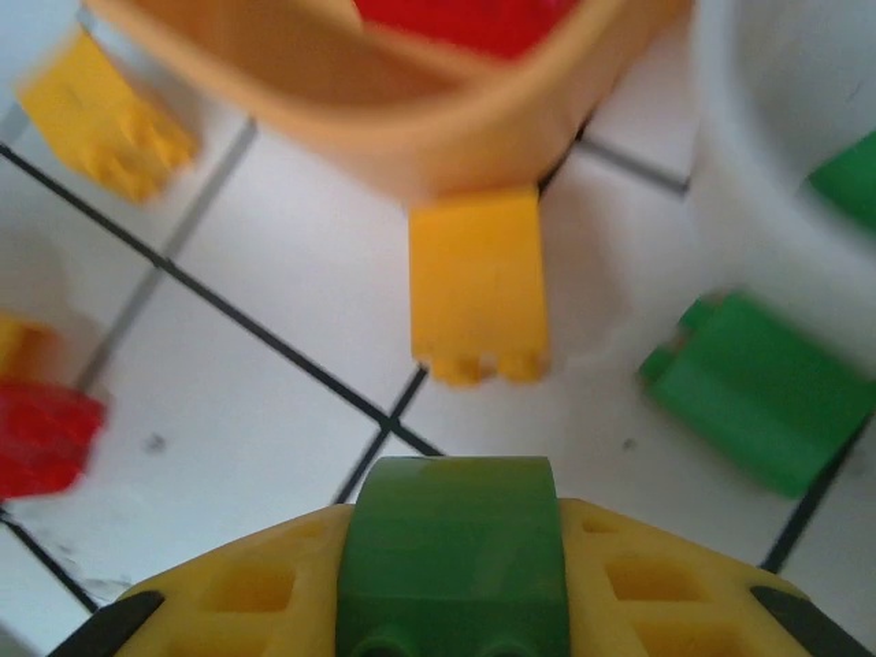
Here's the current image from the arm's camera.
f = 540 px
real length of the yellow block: 47 millimetres
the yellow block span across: 31 millimetres
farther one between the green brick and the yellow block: The yellow block
